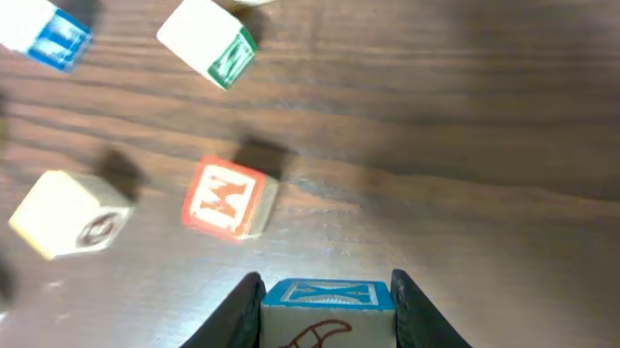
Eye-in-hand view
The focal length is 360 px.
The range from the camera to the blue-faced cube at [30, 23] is 0.183 m.
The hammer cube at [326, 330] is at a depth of 0.075 m.
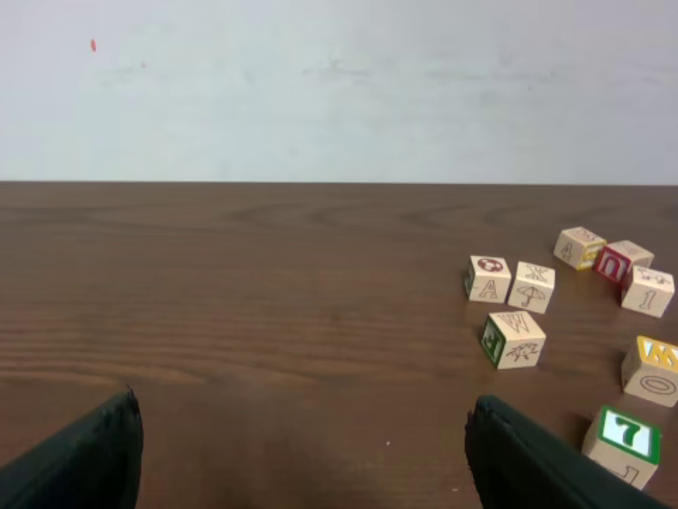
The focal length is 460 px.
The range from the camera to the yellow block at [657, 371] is 0.318 m.
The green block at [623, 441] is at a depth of 0.261 m.
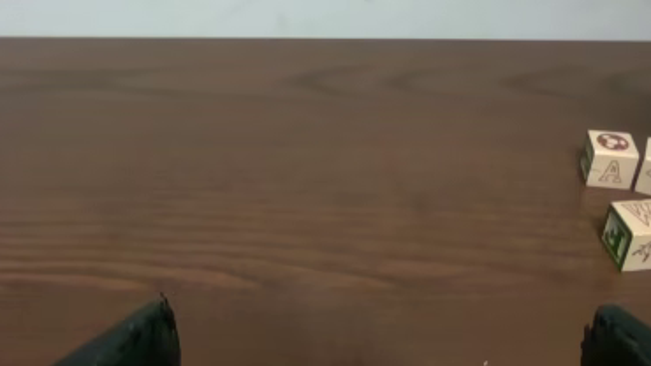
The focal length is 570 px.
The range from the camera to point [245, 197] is 0.395 m.
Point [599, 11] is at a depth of 0.559 m.
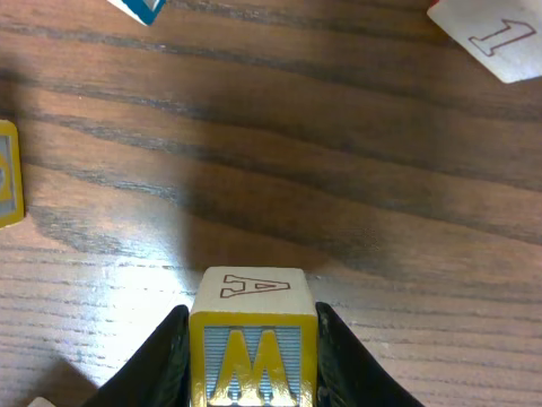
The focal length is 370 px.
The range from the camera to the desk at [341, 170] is 0.109 m.
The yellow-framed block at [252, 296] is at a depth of 0.084 m.
